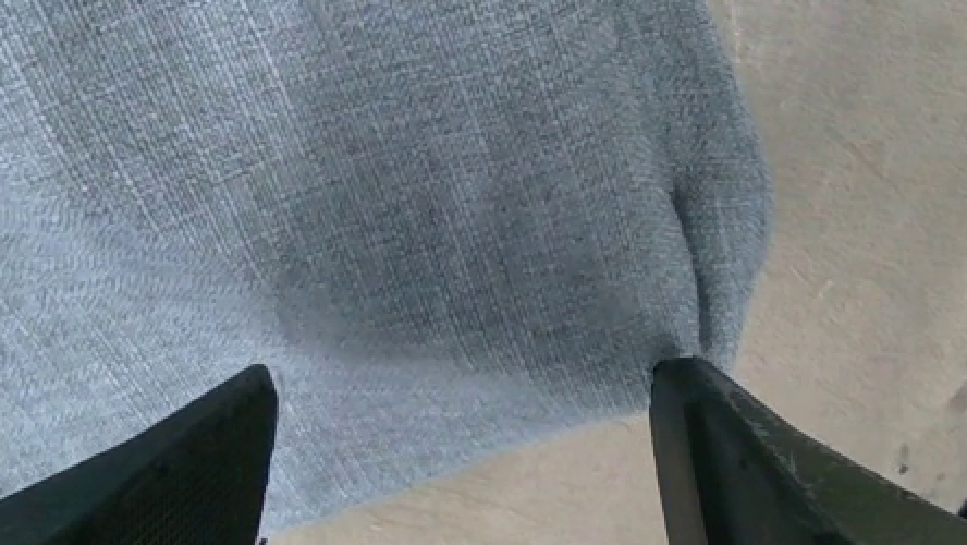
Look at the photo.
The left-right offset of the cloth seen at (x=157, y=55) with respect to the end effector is 4.4 cm left.
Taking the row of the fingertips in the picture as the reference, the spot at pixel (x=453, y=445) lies below it.
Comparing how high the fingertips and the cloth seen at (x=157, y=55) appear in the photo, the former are lower.
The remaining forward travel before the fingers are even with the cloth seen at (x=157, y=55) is 2.4 cm.
